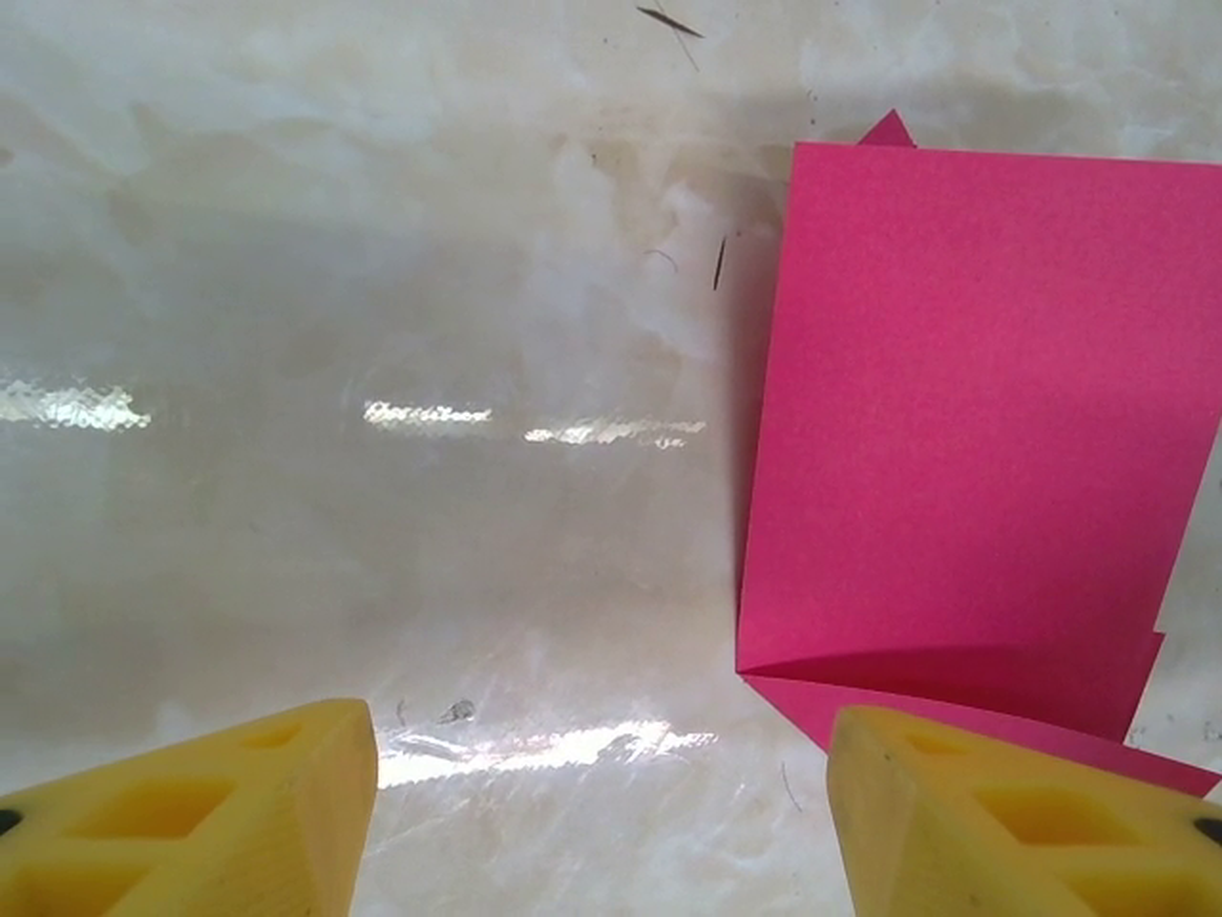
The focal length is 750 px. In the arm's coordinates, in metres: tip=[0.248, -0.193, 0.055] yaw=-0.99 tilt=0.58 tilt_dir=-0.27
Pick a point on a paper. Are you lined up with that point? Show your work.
Paper: at (923, 577)
Spot straight below the gripper: (492, 637)
Error right in the image ≈ 0.088 m
Error up in the image ≈ 0.006 m
Image right, in the arm's axes = (cos(yaw), sin(yaw)) = (cos(-0.99), sin(-0.99)) = (0.549, -0.836)
Image up, in the arm's axes = (-sin(yaw), cos(yaw)) = (0.836, 0.549)
Move = error right · image right + error up · image up = 0.088 · (0.549, -0.836) + 0.006 · (0.836, 0.549) = (0.053, -0.070) m
New position = tip + move = (0.248, -0.193) + (0.053, -0.070) = (0.301, -0.263) m
Distance to move = √(0.053² + (-0.070)²) = 0.088 m
Lined up (within 0.02 m)? 0.088 ≥ 0.02, so no
